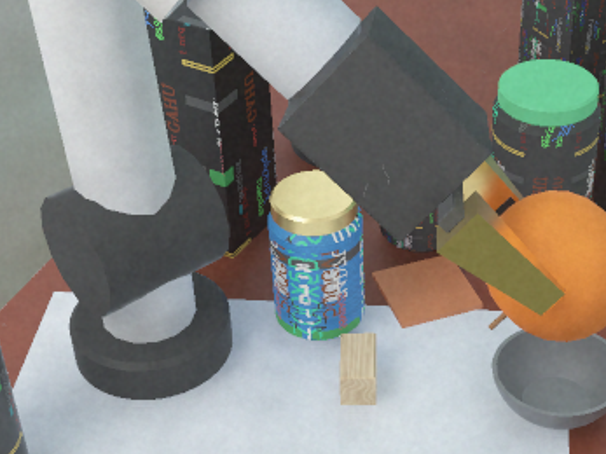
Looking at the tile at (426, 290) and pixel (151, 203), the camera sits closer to pixel (151, 203).
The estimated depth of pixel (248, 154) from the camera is 1000 millimetres.
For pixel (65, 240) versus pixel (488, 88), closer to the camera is pixel (65, 240).
